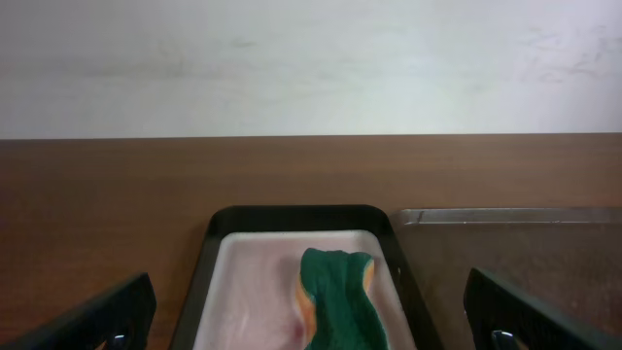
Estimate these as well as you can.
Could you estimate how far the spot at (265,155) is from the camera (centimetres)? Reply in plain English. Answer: Looking through the camera, the spot at (265,155) is about 55.7 cm away.
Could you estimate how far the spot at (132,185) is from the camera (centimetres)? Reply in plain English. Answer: Looking through the camera, the spot at (132,185) is about 45.5 cm away.
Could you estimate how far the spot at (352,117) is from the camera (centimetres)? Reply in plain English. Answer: Looking through the camera, the spot at (352,117) is about 62.8 cm away.
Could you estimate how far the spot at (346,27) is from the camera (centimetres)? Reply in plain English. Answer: Looking through the camera, the spot at (346,27) is about 54.1 cm away.
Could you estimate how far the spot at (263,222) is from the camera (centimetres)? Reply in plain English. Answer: Looking through the camera, the spot at (263,222) is about 35.6 cm away.
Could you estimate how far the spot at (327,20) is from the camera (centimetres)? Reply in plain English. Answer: Looking through the camera, the spot at (327,20) is about 53.2 cm away.
